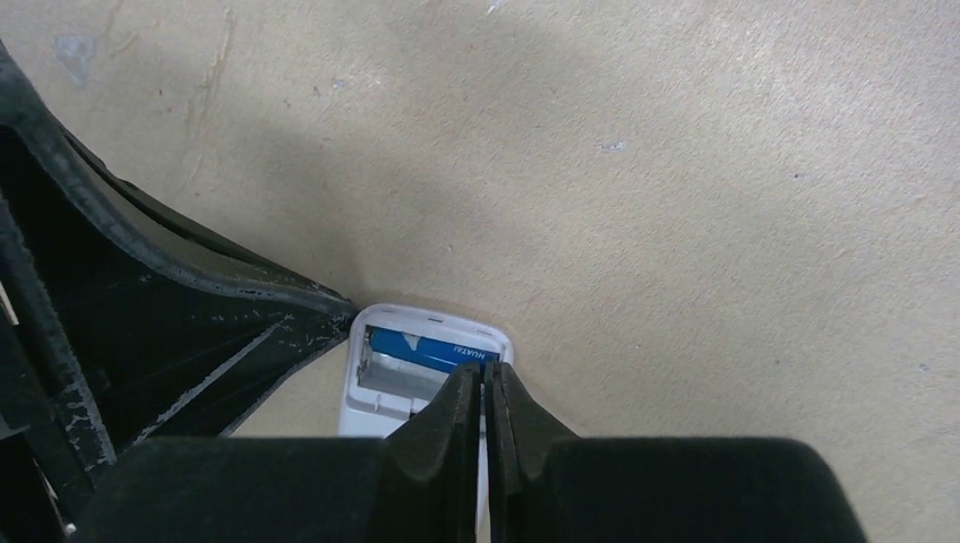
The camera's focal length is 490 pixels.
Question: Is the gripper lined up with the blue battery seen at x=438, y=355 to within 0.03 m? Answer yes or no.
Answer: yes

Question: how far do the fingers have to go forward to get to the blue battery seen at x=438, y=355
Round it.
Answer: around 1 cm

